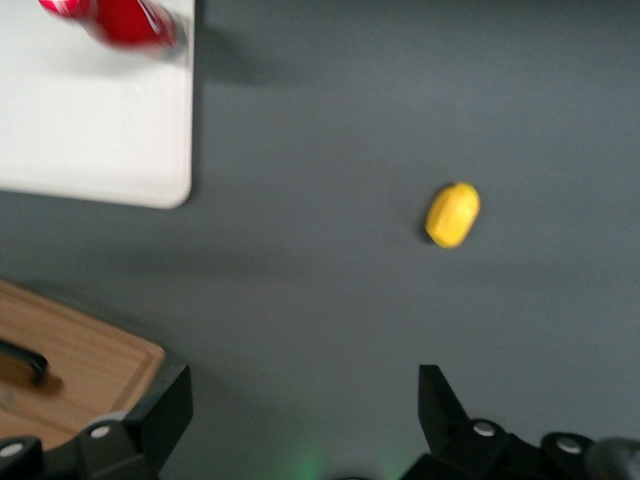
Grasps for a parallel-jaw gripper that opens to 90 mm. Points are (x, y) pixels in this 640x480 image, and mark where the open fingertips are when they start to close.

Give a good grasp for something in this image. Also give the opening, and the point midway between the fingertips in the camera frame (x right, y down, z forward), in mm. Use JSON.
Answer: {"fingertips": [[420, 199], [477, 221]], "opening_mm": 83, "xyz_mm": [157, -38, 485]}

